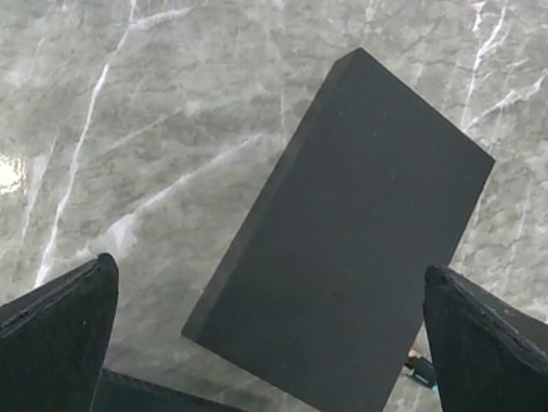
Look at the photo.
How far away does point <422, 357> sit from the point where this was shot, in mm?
Estimated at 297 mm.
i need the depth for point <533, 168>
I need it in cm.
The depth is 35.4 cm.
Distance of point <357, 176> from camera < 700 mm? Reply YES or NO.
YES
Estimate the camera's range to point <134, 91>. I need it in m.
Depth: 0.264 m.
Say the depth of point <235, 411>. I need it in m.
It's 0.257 m away.
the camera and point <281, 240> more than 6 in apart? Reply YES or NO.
YES
